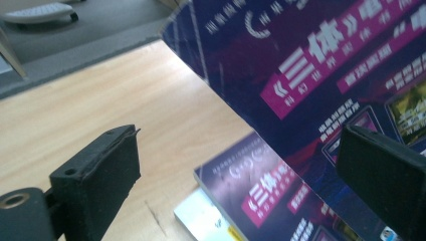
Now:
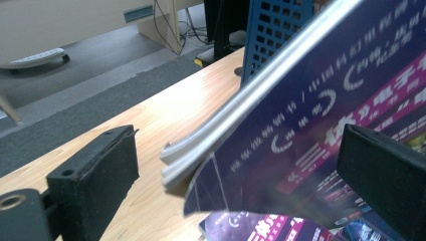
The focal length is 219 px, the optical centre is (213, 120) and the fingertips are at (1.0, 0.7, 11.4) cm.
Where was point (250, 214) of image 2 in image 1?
[255, 165]
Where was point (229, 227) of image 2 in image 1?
[229, 177]
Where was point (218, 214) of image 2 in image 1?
[217, 162]
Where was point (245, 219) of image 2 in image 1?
[249, 170]
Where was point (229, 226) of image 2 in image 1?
[229, 176]
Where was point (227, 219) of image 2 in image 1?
[227, 168]
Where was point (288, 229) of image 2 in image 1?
[297, 186]
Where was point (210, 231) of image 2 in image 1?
[206, 179]
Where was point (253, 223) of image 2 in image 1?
[258, 175]
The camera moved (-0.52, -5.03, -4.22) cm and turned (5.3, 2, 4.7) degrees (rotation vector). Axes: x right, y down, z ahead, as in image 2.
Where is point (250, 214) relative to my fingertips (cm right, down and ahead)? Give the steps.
Match in image 1: (255, 165)
Lens distortion: small
With the camera's turn undone = (255, 165) rotated by (-5.3, -2, -4.7) degrees = (252, 183)
Shift in y = 183 - 214 = -31 px
Pixels from centre = 183 - 120 = 63 px
Depth = (focal length * move down - pixels from centre * move ahead) / shift = (219 * (-5.03) - 63 * (-4.22)) / (-31) = (-1101.57 - (-265.86)) / (-31) = -835.71 / (-31) = 27.0 cm
Right of the camera = (x - centre x) * depth / focal length = (250 - 213) * 27.0 / 219 = 4.6 cm
Down from the camera = (y - centre y) * depth / focal length = (214 - 120) * 27.0 / 219 = 11.6 cm
Offset = (right, down, depth) - fingertips = (4.6, 11.6, 27.0) - (1.0, 0.7, 11.4) = (3.6, 10.9, 15.6) cm
If I closed now, would that point be between the fingertips? no
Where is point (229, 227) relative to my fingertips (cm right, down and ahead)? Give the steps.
Match in image 1: (229, 177)
Lens distortion: small
With the camera's turn undone = (229, 177) rotated by (-5.3, -2, -4.7) degrees = (227, 198)
Shift in y = 198 - 227 = -29 px
Pixels from centre = 198 - 120 = 78 px
Depth = (focal length * move down - pixels from centre * move ahead) / shift = (219 * (-5.03) - 78 * (-4.22)) / (-29) = (-1101.57 - (-329.16)) / (-29) = -772.41 / (-29) = 26.6 cm
Right of the camera = (x - centre x) * depth / focal length = (229 - 213) * 26.6 / 219 = 1.9 cm
Down from the camera = (y - centre y) * depth / focal length = (227 - 120) * 26.6 / 219 = 13.0 cm
Offset = (right, down, depth) - fingertips = (1.9, 13.0, 26.6) - (1.0, 0.7, 11.4) = (0.9, 12.3, 15.2) cm
If I closed now, would that point be between the fingertips? no
